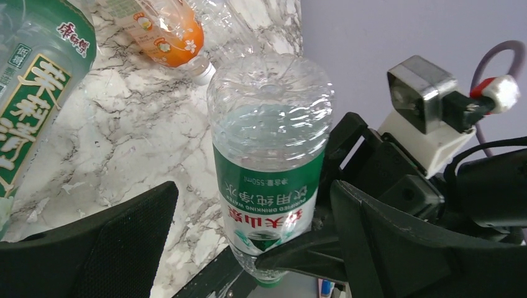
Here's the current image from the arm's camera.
- In this image, is the bottle at (270, 91) less than 6.7 centimeters from the tips of the fingers? Reply YES or NO.
- YES
